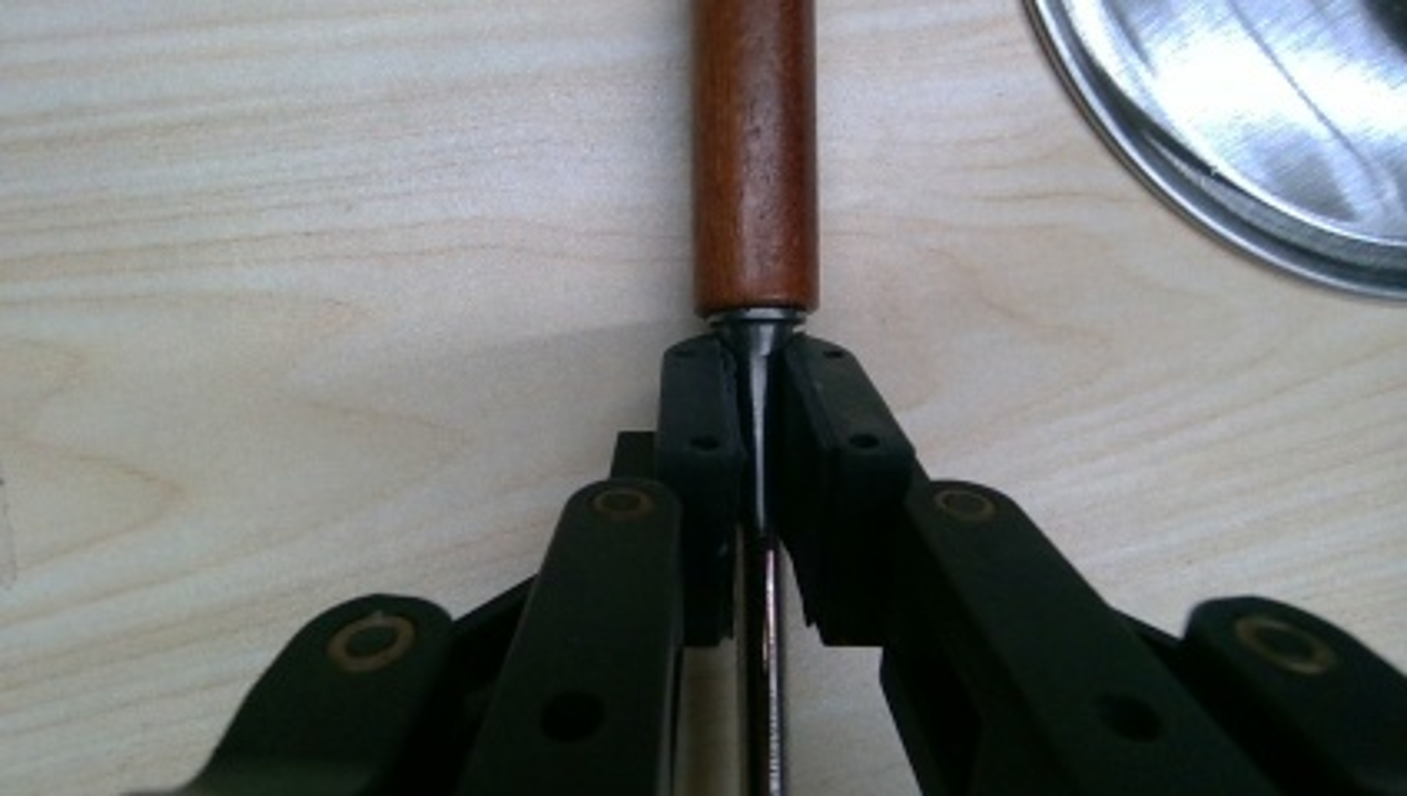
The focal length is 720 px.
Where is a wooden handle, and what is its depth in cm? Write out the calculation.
Pixel: (754, 41)
Endpoints: (695, 157), (814, 157)
Apparent size = 814 - 695 = 119 px
Real size ≈ 1.5 cm
Distance = focal length × real size / apparent size = 720 × 1.5 / 119 = 9.1 cm
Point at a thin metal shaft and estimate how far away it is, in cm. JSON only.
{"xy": [754, 330], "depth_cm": 9.5}
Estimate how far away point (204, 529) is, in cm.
10.6
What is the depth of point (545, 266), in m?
0.112
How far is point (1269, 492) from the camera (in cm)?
12.2
